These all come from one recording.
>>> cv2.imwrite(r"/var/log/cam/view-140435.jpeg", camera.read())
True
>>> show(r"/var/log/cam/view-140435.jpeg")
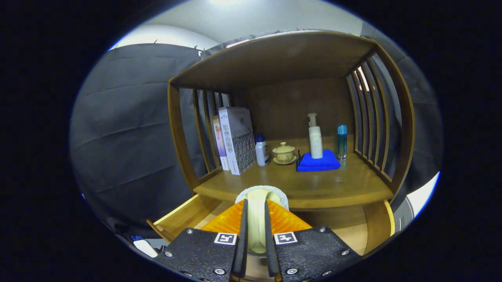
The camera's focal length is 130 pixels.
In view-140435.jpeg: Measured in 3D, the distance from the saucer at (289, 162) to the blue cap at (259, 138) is 0.138 m.
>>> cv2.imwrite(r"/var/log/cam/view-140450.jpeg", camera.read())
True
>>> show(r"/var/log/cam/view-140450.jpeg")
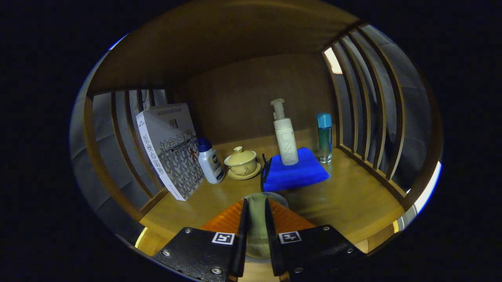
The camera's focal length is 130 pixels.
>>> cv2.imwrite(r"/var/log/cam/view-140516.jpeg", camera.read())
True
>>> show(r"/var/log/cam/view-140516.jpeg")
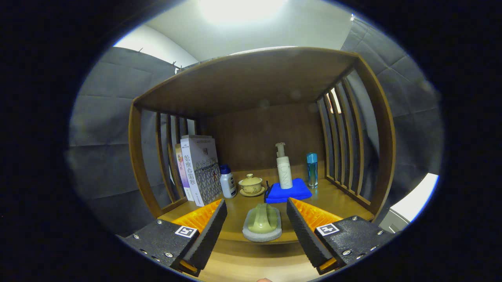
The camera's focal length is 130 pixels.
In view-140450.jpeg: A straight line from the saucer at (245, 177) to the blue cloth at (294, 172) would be 0.111 m long.
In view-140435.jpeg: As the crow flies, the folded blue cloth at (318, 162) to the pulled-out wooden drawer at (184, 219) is 0.437 m.
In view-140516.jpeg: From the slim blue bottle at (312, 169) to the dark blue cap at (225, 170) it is 0.278 m.
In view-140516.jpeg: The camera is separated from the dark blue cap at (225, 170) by 0.391 m.
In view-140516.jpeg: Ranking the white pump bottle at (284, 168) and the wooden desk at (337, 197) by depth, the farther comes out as the white pump bottle.
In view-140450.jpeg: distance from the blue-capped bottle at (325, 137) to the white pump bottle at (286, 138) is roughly 0.094 m
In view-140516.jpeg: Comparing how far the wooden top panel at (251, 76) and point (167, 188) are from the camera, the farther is point (167, 188).
